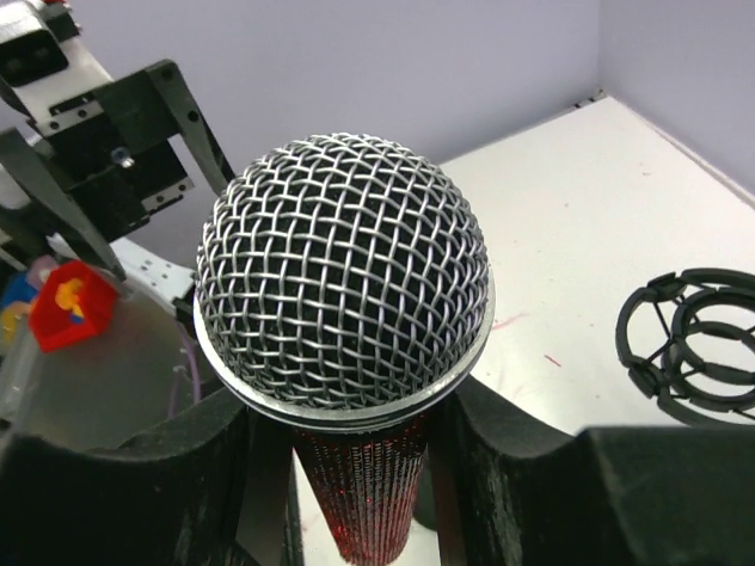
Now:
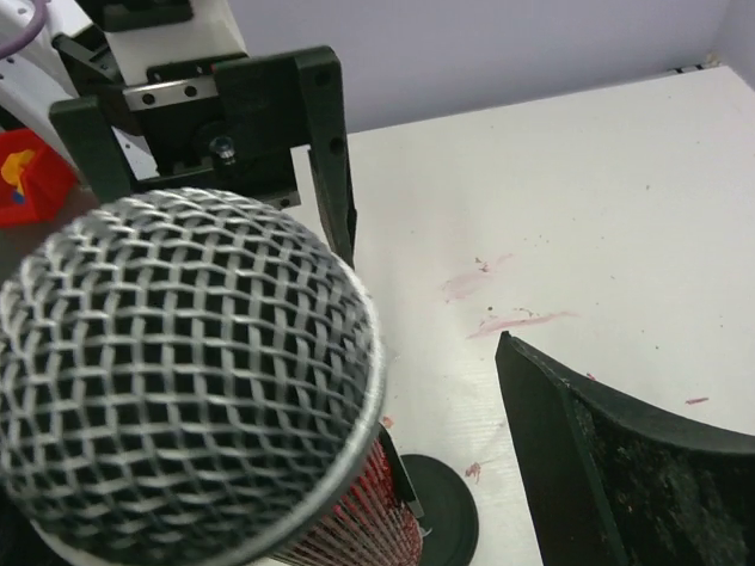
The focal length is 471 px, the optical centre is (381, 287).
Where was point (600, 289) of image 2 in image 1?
[543, 291]
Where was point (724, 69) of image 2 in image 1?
[610, 99]
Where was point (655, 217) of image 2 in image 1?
[575, 227]
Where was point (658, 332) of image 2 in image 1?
[591, 313]
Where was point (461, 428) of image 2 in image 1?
hidden
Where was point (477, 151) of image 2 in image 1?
hidden
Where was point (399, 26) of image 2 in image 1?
[351, 122]
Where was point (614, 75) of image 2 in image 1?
[528, 118]
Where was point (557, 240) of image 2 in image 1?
[506, 260]
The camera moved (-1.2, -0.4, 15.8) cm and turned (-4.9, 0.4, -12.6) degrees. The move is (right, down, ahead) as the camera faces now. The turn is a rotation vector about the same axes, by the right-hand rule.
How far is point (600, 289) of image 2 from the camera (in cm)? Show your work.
Match in image 1: (543, 291)
Lens distortion: small
Corrected for the turn = (543, 291) rotated by (4.9, -0.4, 12.6) degrees = (539, 286)
Parallax in x = 539 − 600 = -61 px
Pixels from centre = 539 − 381 = 158 px
Depth = (focal length × move right − pixels from centre × move ahead) / parallax = (471 × (-1.2) − 158 × 15.8) / (-61) = (-565.2 − 2496.4) / (-61) = -3061.6 / (-61) = 50.2 cm
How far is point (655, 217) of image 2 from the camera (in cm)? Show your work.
Match in image 1: (575, 227)
Lens distortion: small
Corrected for the turn = (575, 227) rotated by (4.9, -0.4, 12.6) degrees = (586, 230)
Parallax in x = 586 − 655 = -69 px
Pixels from centre = 586 − 381 = 205 px
Depth = (focal length × move right − pixels from centre × move ahead) / parallax = (471 × (-1.2) − 205 × 15.8) / (-69) = (-565.2 − 3239) / (-69) = -3804.2 / (-69) = 55.1 cm
